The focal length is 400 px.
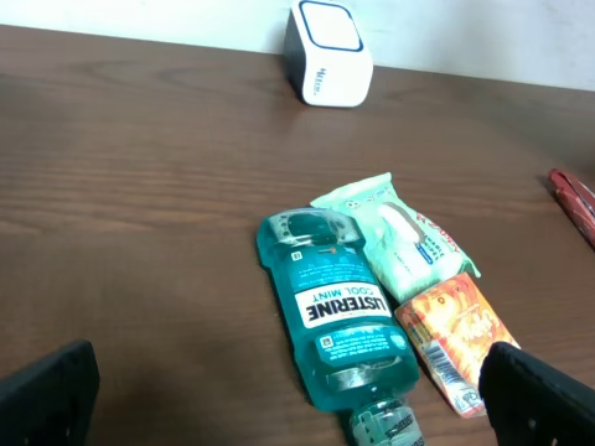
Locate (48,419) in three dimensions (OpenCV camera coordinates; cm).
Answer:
(-5.1, 4.0, 8.0)

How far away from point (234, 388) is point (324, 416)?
0.052 meters

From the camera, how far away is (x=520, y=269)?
1.171 feet

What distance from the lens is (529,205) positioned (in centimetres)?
44.0

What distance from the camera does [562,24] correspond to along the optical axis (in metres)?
0.688

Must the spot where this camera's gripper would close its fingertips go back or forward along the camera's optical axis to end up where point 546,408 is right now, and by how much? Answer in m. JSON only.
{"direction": "back", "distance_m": 0.021}

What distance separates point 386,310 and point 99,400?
0.536 feet

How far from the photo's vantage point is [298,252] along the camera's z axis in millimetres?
261

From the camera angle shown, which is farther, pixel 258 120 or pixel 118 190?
pixel 258 120

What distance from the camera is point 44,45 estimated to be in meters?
0.450

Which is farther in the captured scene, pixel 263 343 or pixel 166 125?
pixel 166 125

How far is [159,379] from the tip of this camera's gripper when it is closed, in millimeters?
150

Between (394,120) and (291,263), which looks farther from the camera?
(394,120)

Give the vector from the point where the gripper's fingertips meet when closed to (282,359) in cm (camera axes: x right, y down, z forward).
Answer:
(-0.6, 4.9, 14.7)

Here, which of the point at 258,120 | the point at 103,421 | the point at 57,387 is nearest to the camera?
the point at 57,387

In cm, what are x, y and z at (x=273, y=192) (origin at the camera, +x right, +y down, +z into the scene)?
(-2.2, -2.7, 35.4)

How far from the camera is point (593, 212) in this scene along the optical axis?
1.366 ft

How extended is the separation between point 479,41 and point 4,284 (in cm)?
72.5

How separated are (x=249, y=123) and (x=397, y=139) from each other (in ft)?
0.579

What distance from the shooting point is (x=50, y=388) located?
8.0 centimetres

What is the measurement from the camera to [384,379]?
0.699 ft

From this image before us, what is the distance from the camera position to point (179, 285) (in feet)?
0.863

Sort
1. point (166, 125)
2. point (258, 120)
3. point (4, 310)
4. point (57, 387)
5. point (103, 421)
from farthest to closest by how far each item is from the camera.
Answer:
point (258, 120)
point (166, 125)
point (4, 310)
point (103, 421)
point (57, 387)

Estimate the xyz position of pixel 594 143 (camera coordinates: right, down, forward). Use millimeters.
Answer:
(450, -121, 617)

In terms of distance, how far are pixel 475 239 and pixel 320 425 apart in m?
0.236

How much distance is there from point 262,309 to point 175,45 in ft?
1.378

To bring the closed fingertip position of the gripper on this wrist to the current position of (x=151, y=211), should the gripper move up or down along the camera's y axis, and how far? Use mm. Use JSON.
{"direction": "up", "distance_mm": 43}
